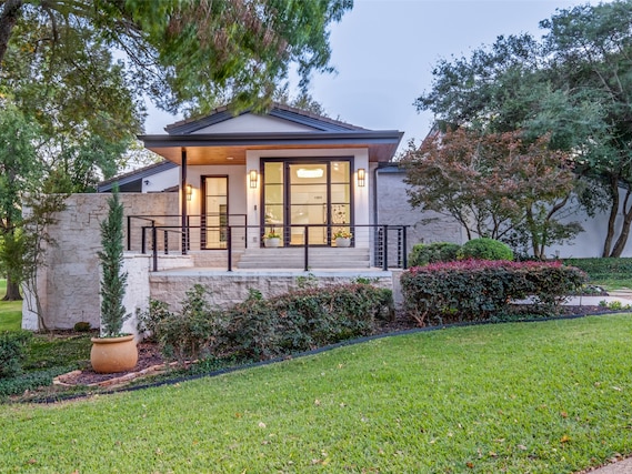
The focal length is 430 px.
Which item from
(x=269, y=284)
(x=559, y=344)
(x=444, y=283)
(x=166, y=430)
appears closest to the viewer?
(x=166, y=430)

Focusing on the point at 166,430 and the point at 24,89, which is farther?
the point at 24,89

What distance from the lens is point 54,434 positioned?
349 centimetres

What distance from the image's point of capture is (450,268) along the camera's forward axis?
284 inches

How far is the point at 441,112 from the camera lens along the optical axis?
50.3ft

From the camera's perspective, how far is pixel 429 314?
23.9 ft

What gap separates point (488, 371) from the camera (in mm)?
4375

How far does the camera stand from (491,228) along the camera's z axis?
13.7 m

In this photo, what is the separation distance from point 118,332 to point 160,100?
515 centimetres

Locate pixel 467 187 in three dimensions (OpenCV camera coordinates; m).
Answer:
(3.54, -1.17, 10.24)

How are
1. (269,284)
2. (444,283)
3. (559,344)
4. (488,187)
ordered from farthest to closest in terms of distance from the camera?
(488,187), (269,284), (444,283), (559,344)

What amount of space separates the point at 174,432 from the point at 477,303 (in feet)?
17.0

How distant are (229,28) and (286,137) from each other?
19.2 feet

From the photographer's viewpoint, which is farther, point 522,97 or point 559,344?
point 522,97

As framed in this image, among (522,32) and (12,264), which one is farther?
(522,32)

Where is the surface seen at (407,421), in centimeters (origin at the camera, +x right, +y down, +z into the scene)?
(70, 142, 335)

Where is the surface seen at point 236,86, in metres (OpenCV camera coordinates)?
(-1.06, -1.99, 5.68)

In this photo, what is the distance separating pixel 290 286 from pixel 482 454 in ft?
18.0

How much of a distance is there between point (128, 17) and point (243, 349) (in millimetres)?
4665

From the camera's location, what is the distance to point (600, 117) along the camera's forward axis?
12.4 m

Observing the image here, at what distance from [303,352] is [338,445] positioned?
299 centimetres

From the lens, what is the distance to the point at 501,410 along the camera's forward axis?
3451mm

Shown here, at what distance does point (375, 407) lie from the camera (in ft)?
11.9
